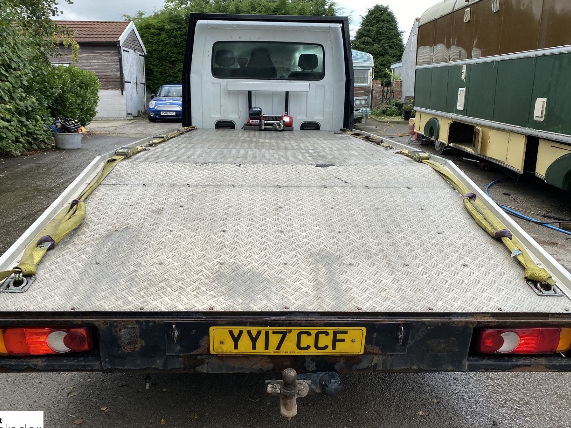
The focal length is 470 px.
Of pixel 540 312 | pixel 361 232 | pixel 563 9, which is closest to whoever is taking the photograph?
pixel 540 312

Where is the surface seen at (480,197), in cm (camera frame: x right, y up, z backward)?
(108, 9, -260)

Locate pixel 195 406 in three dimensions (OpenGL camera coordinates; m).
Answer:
(-0.47, -1.00, -2.45)

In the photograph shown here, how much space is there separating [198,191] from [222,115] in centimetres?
353

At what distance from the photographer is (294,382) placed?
5.84ft

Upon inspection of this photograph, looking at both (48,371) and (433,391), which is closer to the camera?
(48,371)

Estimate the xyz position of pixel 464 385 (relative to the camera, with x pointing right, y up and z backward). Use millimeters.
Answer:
(1015, -975, -2692)

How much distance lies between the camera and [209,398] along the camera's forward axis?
8.26ft

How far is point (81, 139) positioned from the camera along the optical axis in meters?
12.8

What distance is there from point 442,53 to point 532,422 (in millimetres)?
8998

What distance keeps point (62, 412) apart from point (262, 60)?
15.4 feet

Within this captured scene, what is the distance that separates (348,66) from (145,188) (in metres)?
3.88

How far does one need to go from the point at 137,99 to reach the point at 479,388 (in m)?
22.9

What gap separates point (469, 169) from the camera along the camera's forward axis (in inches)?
370

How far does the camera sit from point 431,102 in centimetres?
1065

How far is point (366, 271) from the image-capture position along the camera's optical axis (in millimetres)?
2038

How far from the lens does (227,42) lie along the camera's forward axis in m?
5.87

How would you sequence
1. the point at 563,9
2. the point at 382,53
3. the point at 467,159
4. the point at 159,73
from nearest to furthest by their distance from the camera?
the point at 563,9 < the point at 467,159 < the point at 159,73 < the point at 382,53

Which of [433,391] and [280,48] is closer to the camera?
[433,391]

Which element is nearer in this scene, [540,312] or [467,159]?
[540,312]

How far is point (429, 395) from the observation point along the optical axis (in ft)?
8.55

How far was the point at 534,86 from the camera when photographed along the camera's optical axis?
21.0 ft

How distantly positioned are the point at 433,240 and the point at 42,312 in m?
1.71
